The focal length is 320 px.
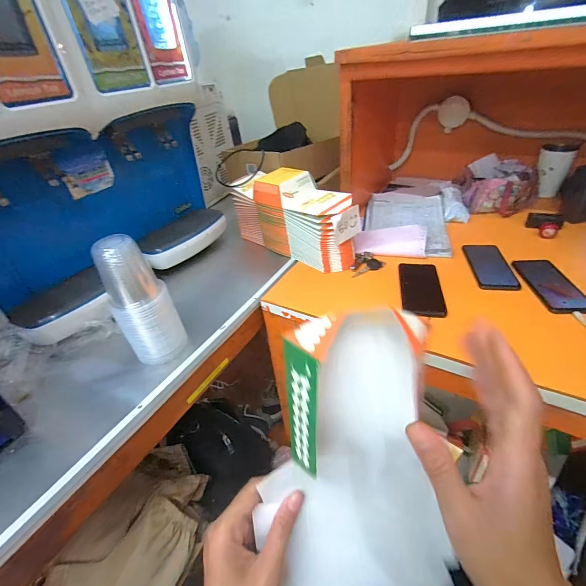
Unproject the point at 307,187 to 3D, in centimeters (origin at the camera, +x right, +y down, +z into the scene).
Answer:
(3.4, -23.8, 73.6)

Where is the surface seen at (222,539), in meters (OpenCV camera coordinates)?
(-0.052, 0.181, 0.239)

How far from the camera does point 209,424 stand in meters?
0.834

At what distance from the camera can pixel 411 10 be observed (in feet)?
2.932

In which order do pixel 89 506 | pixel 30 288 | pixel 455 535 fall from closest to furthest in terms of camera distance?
1. pixel 455 535
2. pixel 89 506
3. pixel 30 288

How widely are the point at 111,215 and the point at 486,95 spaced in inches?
39.71

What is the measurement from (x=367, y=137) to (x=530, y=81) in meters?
0.417

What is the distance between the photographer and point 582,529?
2.131 feet

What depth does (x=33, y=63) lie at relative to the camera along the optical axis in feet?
1.517

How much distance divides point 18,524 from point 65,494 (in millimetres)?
48

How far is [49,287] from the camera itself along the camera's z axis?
25.45 inches

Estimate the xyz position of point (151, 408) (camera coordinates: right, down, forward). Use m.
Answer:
(-0.221, 0.180, 0.504)

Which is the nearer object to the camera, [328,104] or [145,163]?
[145,163]

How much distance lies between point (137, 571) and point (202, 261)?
25.19 inches

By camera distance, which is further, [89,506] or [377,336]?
[89,506]

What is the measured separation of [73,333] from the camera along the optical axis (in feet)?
1.988

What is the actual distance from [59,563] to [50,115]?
764 mm

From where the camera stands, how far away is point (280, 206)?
2.332 ft

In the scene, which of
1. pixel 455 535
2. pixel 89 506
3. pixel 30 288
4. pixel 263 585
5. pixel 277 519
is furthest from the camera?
pixel 30 288

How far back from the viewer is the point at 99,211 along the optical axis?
2.288 feet

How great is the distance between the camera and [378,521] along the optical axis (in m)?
0.290

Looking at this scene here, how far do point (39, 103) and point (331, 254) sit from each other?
0.544 metres

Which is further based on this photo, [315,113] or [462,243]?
[315,113]
